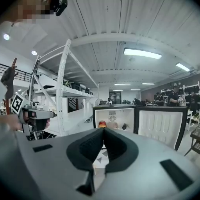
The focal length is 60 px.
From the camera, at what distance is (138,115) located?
45.2cm

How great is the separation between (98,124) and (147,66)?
335.6cm

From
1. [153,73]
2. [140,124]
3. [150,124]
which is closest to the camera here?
[150,124]

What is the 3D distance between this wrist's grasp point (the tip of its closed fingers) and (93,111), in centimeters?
44.2

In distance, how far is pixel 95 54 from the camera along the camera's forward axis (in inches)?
69.35

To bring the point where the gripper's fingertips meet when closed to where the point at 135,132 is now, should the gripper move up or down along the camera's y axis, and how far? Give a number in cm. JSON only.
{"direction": "down", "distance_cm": 26.2}

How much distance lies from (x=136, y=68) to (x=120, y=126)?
3098mm

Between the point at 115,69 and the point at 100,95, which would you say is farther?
the point at 100,95

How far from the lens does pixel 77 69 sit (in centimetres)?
89.7

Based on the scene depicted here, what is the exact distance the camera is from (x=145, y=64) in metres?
2.04

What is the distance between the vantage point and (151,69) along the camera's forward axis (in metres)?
2.28

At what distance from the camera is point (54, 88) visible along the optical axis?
19.02 inches

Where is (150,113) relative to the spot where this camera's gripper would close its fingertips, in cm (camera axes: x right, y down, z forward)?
(39.6, 5.3, 25.6)

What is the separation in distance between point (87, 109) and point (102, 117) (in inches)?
59.47

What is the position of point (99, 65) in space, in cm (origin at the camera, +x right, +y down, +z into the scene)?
(-2.4, -158.7, 247.6)

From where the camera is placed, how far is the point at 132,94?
5.30 meters

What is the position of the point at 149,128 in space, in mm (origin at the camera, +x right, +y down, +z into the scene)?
(399, 237, 368)

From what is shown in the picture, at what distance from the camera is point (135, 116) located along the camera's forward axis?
47.4 cm

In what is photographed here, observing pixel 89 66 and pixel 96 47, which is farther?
pixel 89 66

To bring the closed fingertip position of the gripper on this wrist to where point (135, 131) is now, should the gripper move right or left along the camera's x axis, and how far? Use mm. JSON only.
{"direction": "right", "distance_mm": 332}

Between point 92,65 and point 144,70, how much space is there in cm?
276.6

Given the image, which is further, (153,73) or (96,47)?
(153,73)

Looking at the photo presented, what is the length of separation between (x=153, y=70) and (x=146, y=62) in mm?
1096

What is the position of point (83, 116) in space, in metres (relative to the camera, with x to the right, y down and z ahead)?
(-0.320, 0.311, 1.070)

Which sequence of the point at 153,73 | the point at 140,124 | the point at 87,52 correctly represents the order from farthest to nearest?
the point at 153,73, the point at 87,52, the point at 140,124

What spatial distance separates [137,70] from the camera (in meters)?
2.65

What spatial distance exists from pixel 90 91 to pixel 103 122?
142.8 cm
